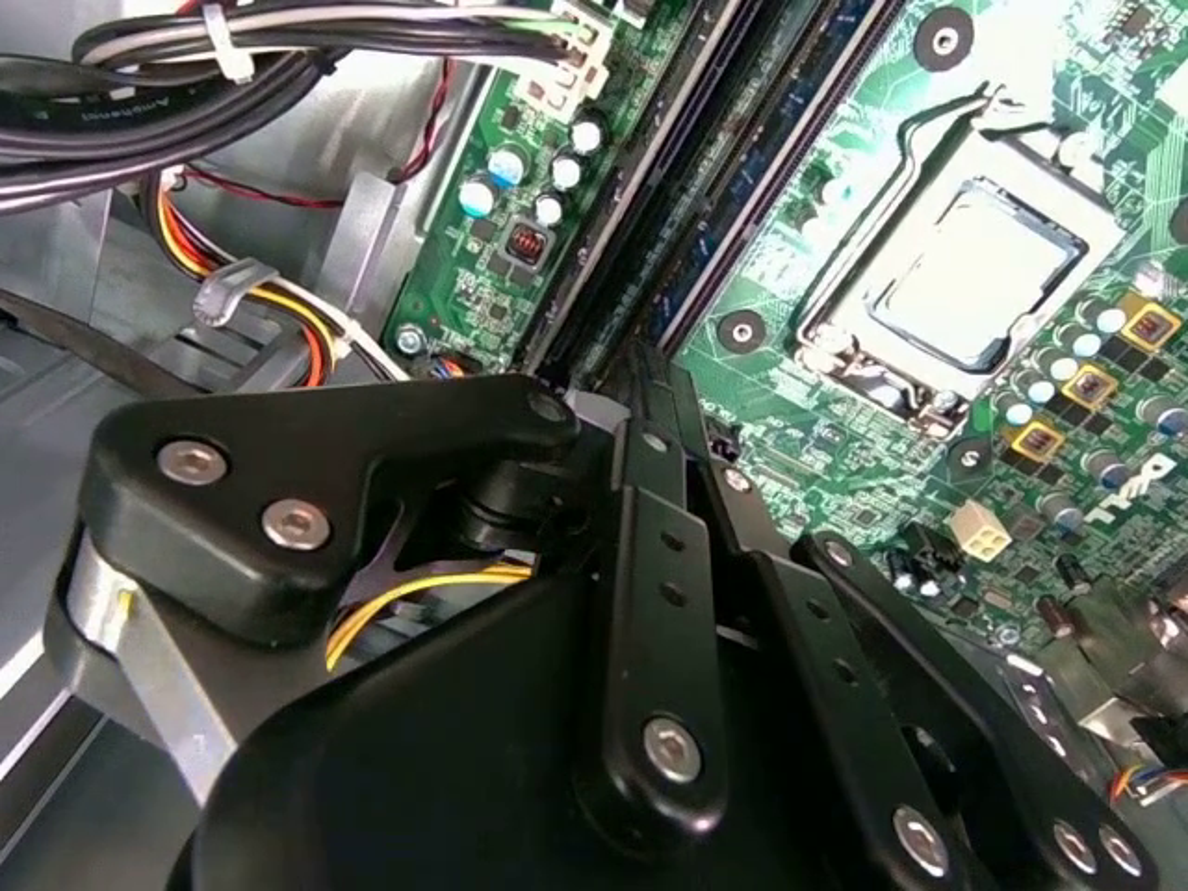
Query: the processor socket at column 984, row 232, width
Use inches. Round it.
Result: ~2 in
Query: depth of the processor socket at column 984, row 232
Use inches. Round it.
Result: ~7 in
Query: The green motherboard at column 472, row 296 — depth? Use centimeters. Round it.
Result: ~19 cm
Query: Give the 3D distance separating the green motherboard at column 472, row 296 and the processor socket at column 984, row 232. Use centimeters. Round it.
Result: ~12 cm
